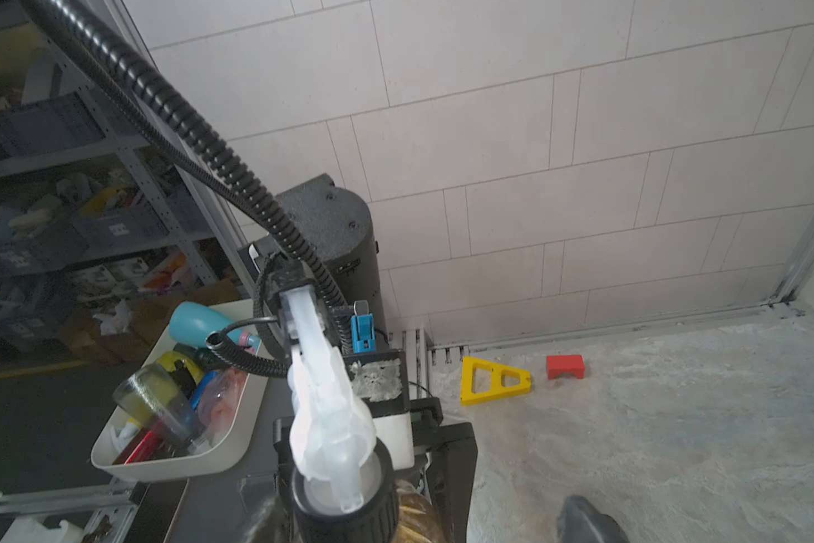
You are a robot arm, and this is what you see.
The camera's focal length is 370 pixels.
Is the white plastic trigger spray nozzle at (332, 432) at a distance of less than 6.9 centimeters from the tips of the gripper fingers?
Yes.
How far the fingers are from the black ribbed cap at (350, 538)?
Approx. 22 millimeters.
